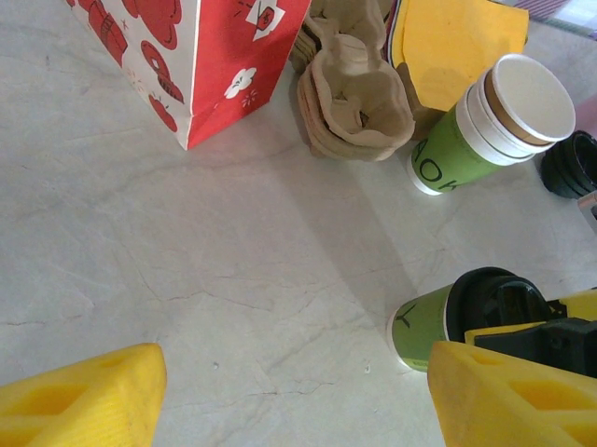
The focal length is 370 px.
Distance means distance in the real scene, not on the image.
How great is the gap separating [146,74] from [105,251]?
0.15 metres

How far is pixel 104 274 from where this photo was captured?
28.7 centimetres

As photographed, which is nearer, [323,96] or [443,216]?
[323,96]

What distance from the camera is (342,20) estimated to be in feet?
1.35

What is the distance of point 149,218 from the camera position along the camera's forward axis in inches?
12.28

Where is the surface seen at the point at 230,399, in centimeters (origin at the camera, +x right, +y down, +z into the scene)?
(-4.9, 13.7, 28.7)

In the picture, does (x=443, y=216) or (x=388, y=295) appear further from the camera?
(x=443, y=216)

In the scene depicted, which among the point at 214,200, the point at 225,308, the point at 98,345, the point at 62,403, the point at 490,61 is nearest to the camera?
the point at 62,403

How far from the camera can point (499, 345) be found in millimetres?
190

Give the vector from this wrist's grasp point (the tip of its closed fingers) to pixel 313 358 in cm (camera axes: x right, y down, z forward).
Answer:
(1.7, 8.1, 22.6)

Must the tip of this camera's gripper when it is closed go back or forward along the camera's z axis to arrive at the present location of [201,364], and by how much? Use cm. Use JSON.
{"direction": "forward", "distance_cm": 19.5}

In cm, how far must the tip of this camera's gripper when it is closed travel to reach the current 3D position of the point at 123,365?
4.0

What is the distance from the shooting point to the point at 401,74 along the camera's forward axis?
0.41 metres

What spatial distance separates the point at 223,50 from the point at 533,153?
26.8cm

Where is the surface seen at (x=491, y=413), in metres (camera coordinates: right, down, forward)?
(0.036, 0.035, 0.066)

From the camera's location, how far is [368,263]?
36.8cm

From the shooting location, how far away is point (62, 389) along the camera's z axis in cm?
7.0

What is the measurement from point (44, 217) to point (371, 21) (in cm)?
36.6

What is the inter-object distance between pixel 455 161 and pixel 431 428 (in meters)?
0.25

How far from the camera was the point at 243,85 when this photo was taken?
32.0cm

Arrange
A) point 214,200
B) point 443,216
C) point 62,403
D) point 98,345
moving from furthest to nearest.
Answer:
point 443,216 > point 214,200 > point 98,345 > point 62,403

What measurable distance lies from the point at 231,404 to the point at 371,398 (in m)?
0.12

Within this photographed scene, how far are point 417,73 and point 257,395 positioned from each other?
39.4cm

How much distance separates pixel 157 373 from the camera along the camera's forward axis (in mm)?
89

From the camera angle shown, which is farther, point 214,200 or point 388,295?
point 388,295

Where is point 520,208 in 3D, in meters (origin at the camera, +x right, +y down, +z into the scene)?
(0.291, -0.021, 0.467)

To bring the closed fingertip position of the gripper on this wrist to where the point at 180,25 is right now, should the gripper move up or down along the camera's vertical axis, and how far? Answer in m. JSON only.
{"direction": "up", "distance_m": 0.159}
